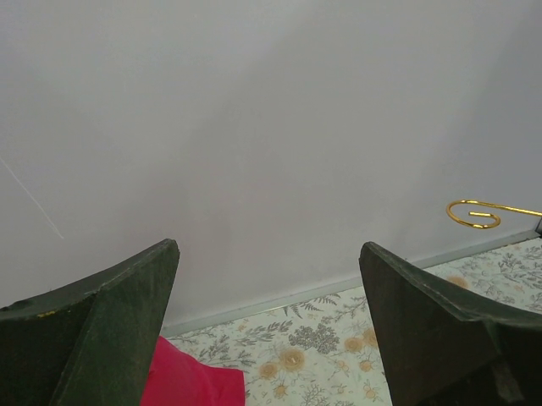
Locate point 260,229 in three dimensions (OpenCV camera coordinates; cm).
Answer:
(-2.1, 3.7, 56.0)

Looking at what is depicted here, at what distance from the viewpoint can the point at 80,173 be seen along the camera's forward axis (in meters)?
0.430

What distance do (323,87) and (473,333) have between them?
0.438 meters

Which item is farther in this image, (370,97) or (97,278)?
(370,97)

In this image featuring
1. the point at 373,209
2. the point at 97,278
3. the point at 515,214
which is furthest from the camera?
the point at 515,214

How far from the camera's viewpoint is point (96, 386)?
8.3cm

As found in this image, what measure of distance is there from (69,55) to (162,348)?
14.66 inches

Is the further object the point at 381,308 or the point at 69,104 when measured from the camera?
the point at 69,104

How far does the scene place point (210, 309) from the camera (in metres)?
0.629

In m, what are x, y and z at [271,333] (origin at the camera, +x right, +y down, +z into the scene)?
(-0.003, 0.223, 0.579)

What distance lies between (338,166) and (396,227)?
8.15 inches

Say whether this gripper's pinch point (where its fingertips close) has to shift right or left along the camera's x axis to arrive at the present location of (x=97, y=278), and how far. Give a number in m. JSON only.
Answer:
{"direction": "left", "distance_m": 0.048}

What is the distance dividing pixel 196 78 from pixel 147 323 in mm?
359

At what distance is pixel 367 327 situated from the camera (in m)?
0.573

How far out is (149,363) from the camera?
0.389 feet

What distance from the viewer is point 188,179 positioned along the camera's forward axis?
18.73 inches

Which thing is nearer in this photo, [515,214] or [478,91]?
[478,91]

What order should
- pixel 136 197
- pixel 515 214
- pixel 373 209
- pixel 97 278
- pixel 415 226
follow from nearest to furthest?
1. pixel 97 278
2. pixel 136 197
3. pixel 373 209
4. pixel 415 226
5. pixel 515 214

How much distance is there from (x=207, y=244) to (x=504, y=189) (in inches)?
23.97

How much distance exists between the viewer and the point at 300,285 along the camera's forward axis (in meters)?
0.660

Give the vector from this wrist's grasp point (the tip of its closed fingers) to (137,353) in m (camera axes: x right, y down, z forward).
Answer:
(-0.041, 0.030, -0.041)

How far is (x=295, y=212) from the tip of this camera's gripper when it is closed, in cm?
41.4

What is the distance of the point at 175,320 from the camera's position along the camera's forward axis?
621 mm

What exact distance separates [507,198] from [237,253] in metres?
0.582

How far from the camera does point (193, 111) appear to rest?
0.428 meters

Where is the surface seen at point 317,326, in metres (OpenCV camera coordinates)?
(0.079, 0.212, 0.584)

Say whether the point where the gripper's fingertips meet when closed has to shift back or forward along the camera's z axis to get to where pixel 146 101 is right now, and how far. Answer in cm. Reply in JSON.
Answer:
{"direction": "forward", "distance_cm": 25.7}
